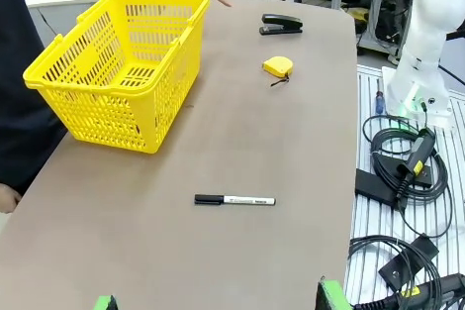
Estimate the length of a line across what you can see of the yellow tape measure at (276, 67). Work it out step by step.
Real size ≈ 6.8 cm
Edge pixels: (263, 67), (292, 67)
Size in pixels = 292 - 263 = 29 px
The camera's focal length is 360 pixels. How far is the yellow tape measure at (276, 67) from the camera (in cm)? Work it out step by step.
Depth = focal length × real size / size in pixels = 360 × 6.8 / 29 = 84.4 cm
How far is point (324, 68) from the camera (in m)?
0.80
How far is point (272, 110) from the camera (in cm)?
72.5
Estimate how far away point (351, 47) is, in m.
0.86
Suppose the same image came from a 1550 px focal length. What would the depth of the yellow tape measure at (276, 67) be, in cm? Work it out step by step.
Depth = focal length × real size / size in pixels = 1550 × 6.8 / 29 = 363.4 cm
